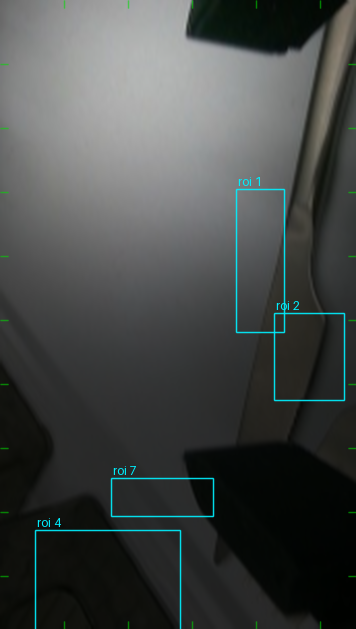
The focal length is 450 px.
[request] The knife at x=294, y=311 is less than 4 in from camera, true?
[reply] Nope.
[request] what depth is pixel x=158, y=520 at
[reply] 7 in, roughly.
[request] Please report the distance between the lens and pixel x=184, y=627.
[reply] The depth is 7 in.
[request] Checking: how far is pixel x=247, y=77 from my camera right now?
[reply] I'd say 7 in.
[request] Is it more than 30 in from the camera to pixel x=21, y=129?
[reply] Nope.
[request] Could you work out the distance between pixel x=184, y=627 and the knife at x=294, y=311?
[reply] The distance is about 5 in.
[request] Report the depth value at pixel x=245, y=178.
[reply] That's 7 in.
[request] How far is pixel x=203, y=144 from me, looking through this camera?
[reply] Estimated at 7 in.
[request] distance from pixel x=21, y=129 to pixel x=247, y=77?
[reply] Just about 6 in.
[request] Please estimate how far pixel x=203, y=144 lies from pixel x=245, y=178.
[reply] It's about 1 in.
